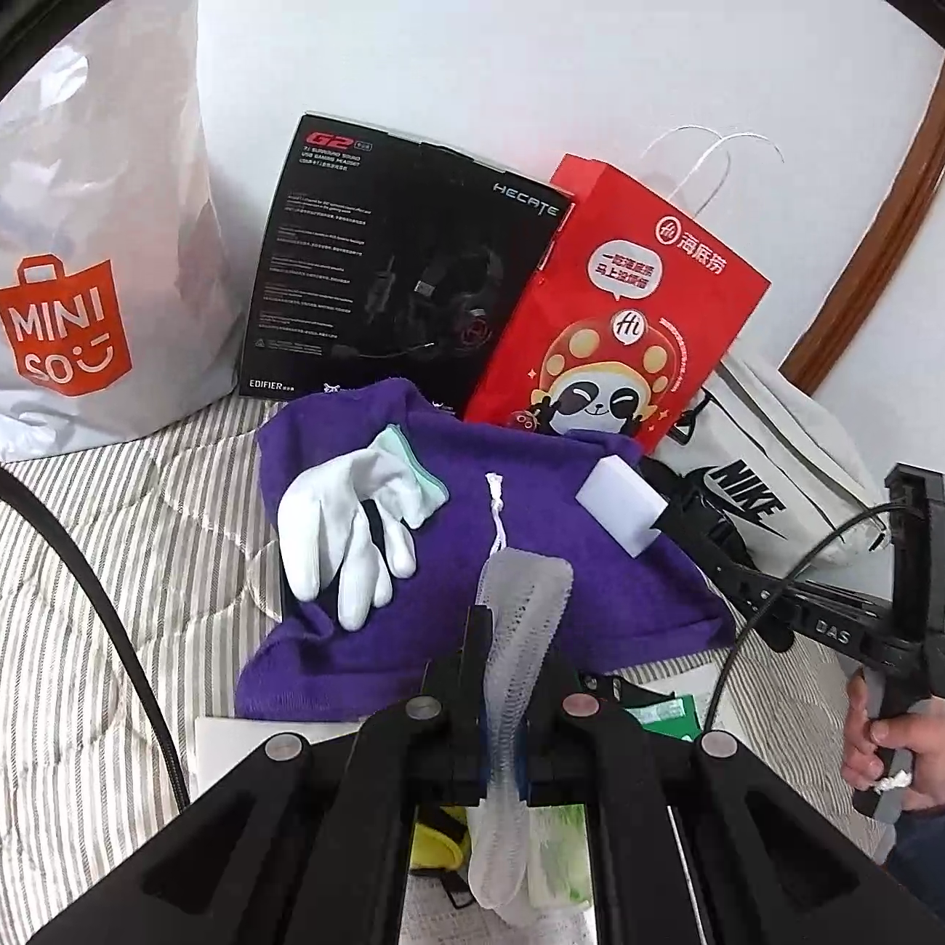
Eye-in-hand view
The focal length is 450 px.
Question: If a cord tied at the lens exactly reached the glove, would it be too short for the white sponge block located at (613, 493)?
Answer: yes

Question: Which side of the glove is the inner side, facing the white sponge block located at (613, 493), in the image, left or right?
Answer: right

Question: Suppose the robot spins its wrist half a turn around the camera's viewing axis. Would the white sponge block located at (613, 493) then appear right or left of the glove?
Answer: left

Question: In a depth map where nearer surfaces are rendered brighter, which of the white sponge block located at (613, 493) or the glove would appear darker?
Answer: the white sponge block

